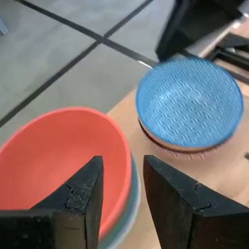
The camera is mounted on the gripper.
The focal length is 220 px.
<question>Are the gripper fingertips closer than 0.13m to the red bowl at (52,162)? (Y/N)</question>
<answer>N.</answer>
